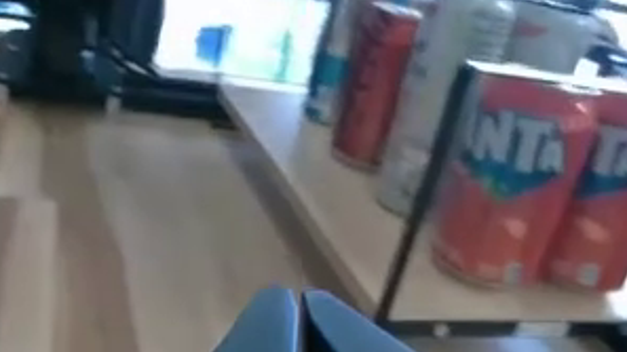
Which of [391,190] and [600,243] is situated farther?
[391,190]

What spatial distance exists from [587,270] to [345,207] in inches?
6.14

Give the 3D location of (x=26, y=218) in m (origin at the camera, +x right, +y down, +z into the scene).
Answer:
(-0.194, 0.029, 0.444)

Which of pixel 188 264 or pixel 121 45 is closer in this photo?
pixel 188 264

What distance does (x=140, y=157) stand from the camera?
0.588 metres

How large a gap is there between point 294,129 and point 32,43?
0.957 feet

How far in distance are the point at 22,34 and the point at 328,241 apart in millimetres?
474

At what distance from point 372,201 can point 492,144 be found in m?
0.135

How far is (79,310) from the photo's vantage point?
36.8 cm

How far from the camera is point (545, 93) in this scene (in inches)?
14.64

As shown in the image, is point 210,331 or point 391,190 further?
point 391,190

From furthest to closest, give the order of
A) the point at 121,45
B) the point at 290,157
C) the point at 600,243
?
the point at 121,45 > the point at 290,157 > the point at 600,243

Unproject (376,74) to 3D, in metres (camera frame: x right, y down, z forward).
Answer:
(0.046, -0.076, 0.523)

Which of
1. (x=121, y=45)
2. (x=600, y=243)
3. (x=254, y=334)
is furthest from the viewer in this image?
(x=121, y=45)

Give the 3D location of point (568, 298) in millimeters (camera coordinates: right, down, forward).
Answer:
(151, 73, 421)

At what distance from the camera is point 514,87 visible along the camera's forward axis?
1.234 feet

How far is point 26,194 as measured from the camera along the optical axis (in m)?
0.476

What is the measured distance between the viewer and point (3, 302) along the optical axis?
355 mm

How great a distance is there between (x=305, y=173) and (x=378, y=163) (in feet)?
0.210

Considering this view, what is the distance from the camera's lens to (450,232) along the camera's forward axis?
407mm

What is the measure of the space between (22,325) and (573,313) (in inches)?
12.21

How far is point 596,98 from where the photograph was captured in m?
0.389

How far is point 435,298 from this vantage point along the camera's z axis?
38.8 centimetres
